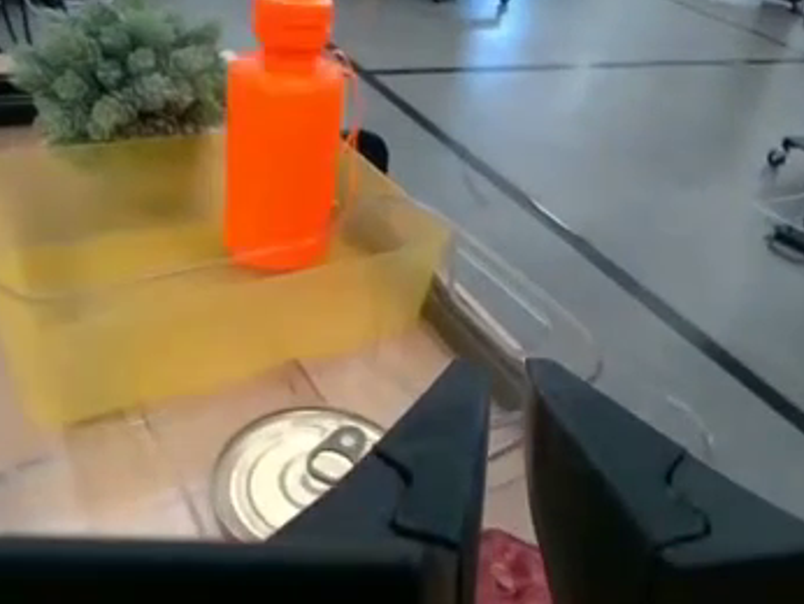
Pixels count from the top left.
Input: If you stood behind the camera looking the way it points, which hand would be on the side of the green leafy plant: left or right?
Output: left
Input: In standard image pixel coordinates, would the check x(the green leafy plant) < x(the orange bottle @ (x=284, y=80)) pass?
Output: yes
